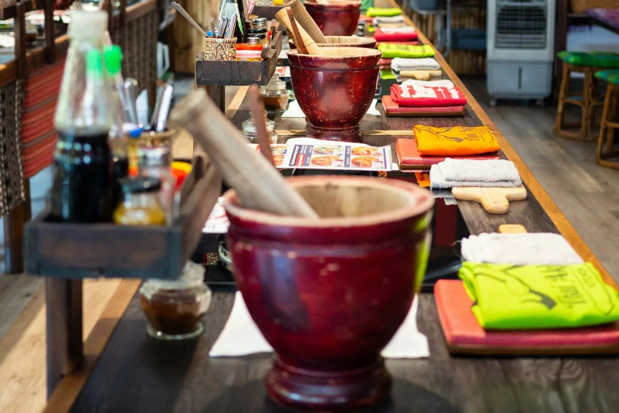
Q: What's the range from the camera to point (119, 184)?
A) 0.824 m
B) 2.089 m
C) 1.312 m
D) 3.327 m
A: C) 1.312 m
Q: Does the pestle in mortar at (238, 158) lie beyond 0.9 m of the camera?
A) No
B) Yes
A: B) Yes
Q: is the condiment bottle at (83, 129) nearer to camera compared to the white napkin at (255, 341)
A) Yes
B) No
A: A) Yes
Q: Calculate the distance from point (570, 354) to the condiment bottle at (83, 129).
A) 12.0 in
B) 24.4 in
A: B) 24.4 in
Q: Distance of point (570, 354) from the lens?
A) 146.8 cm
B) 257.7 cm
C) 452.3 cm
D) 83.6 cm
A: A) 146.8 cm
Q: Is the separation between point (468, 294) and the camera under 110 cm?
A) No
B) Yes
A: A) No
